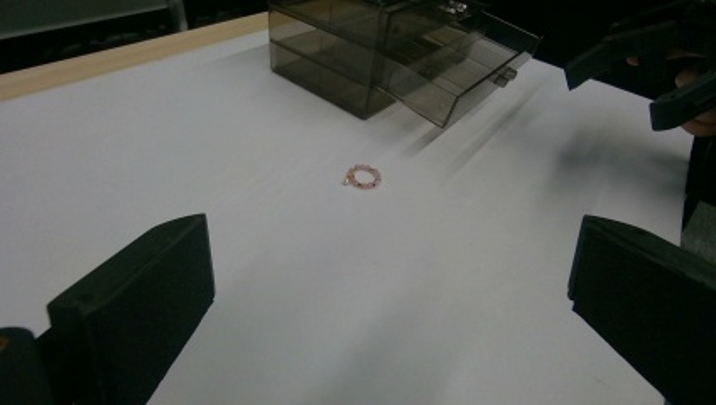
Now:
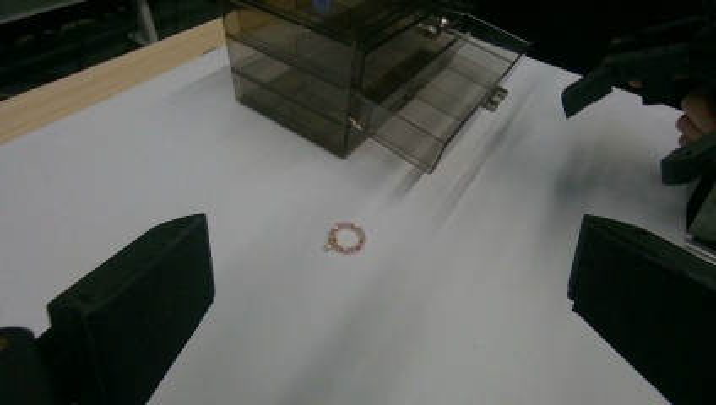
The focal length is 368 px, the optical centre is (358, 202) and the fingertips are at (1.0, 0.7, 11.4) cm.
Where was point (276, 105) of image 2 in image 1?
[307, 75]
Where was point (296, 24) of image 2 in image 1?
out of view
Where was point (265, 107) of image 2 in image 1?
[297, 76]
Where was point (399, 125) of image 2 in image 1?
[417, 88]
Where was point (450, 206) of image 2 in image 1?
[460, 164]
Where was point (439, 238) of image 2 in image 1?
[449, 187]
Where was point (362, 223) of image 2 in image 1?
[378, 167]
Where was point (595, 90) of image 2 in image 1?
[595, 64]
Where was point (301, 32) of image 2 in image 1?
[335, 3]
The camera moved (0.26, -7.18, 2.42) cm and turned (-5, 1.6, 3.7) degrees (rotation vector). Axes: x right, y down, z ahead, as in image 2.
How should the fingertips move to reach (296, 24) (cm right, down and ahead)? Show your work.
Same point in image 1: out of view, so can't triangulate
Estimated depth: about 26.3 cm
Right of the camera: about -4.5 cm
Down from the camera: about -12.9 cm
Offset = (right, down, depth) - fingertips = (-4.5, -12.9, 26.3) - (1.0, 0.7, 11.4) = (-5.5, -13.6, 14.9) cm
Would the fingertips close on that exact spot? no
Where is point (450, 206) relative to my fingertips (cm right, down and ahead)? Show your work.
Same point in image 1: (460, 164)
Lens distortion: small
With the camera's turn undone = (460, 164) rotated by (5, -1.6, -3.7) degrees = (447, 125)
Disparity in y = 125 - 206 = -81 px
Pixels from centre = 125 - 202 = -77 px
Depth = (focal length * move down - pixels from centre * move ahead) / disparity = (368 * (-7.18) - (-77) * 2.42) / (-81) = (-2642.24 - (-186.34)) / (-81) = -2455.9 / (-81) = 30.3 cm
Right of the camera = (x - centre x) * depth / focal length = (450 - 358) * 30.3 / 368 = 7.6 cm
Down from the camera = (y - centre y) * depth / focal length = (206 - 202) * 30.3 / 368 = 0.3 cm
Offset = (right, down, depth) - fingertips = (7.6, 0.3, 30.3) - (1.0, 0.7, 11.4) = (6.6, -0.4, 18.9) cm
Would the fingertips close on that exact spot? no
